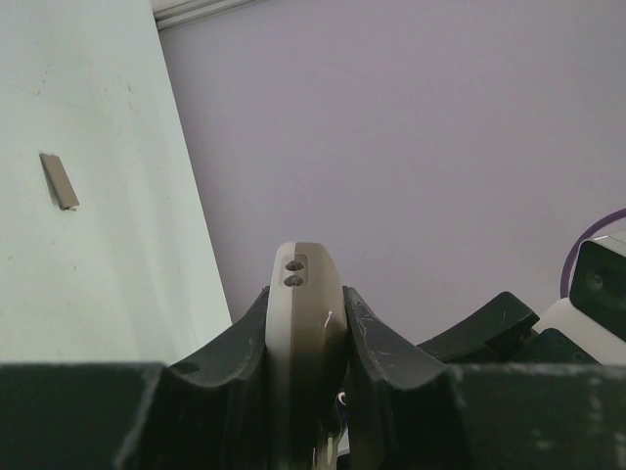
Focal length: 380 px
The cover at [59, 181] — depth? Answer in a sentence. From where the picture was taken, the cover at [59, 181] is about 15.3 inches away.
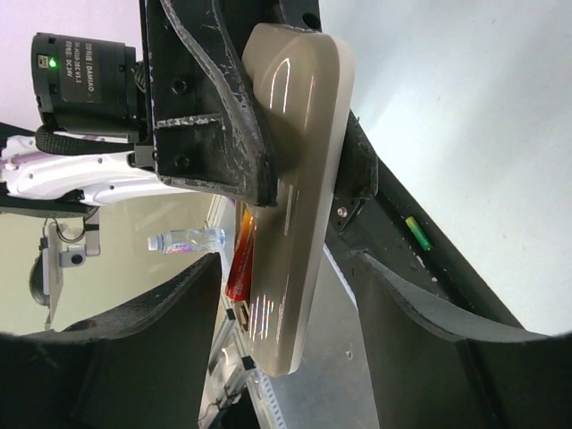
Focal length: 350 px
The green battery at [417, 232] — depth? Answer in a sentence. From where the picture was taken, the green battery at [417, 232] is about 15.6 inches away.
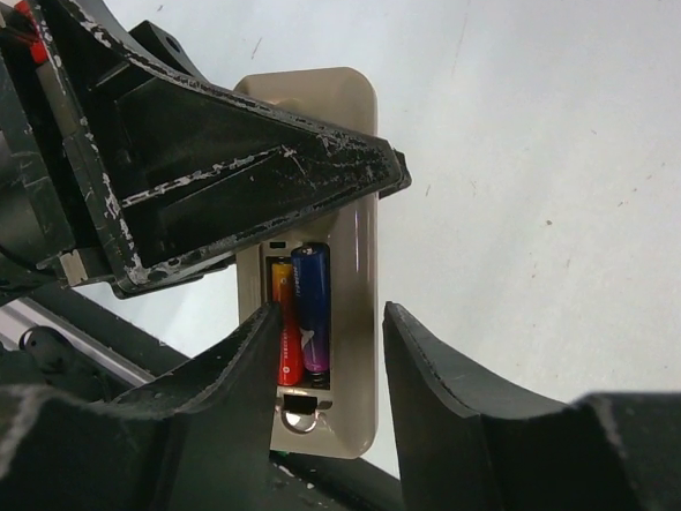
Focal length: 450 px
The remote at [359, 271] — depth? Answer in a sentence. From where the picture was taken, the remote at [359, 271] is about 5.8 inches away.
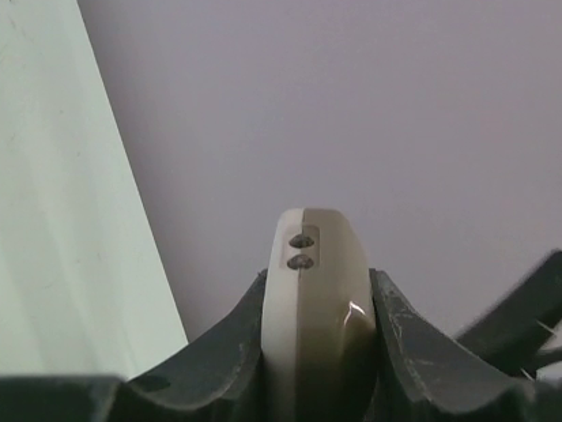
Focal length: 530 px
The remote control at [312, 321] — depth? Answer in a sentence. From where the picture was taken, the remote control at [312, 321] is about 3.5 inches away.
